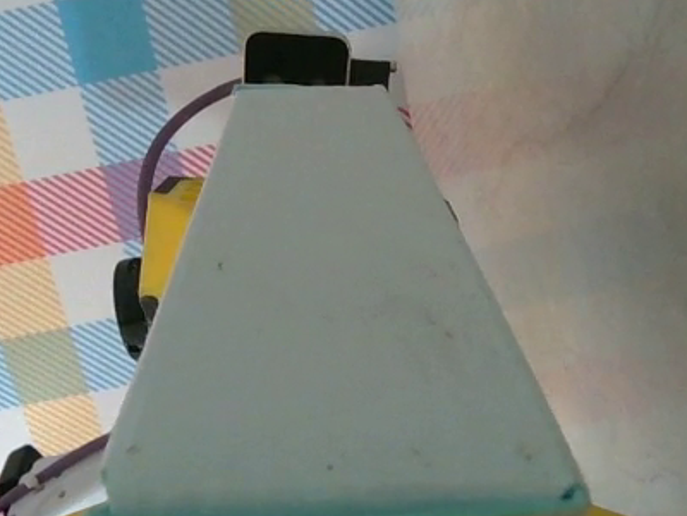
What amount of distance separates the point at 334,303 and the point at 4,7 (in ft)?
2.471

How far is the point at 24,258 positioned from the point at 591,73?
68.5 centimetres

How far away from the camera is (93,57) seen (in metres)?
0.707

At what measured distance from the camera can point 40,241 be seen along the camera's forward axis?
2.492 ft

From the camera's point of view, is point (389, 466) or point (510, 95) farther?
point (510, 95)

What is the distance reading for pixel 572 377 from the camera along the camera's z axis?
0.352 metres

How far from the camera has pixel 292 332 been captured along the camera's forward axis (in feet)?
0.232

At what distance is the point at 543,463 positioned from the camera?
57 mm

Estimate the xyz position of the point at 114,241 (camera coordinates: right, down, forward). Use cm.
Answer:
(-26.3, -1.9, 76.4)

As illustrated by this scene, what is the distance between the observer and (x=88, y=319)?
2.588 feet

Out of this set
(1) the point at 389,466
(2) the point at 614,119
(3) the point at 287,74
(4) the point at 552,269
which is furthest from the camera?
(4) the point at 552,269

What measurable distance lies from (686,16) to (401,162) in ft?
0.441

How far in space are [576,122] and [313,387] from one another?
0.256 m

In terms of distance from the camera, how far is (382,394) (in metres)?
0.063

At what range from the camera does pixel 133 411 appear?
2.39 inches

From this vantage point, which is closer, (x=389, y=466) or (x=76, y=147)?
(x=389, y=466)

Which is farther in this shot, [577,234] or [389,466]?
[577,234]

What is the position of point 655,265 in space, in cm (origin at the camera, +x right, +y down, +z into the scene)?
(11.1, 0.3, 24.4)

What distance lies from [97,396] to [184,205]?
2.266 feet

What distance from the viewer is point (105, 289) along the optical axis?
0.781m

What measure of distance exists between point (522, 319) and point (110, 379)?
0.565m

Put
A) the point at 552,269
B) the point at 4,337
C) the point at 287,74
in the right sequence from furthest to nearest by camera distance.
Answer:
the point at 4,337 > the point at 552,269 > the point at 287,74

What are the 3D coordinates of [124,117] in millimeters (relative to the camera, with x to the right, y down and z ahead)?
(-238, -152, 726)
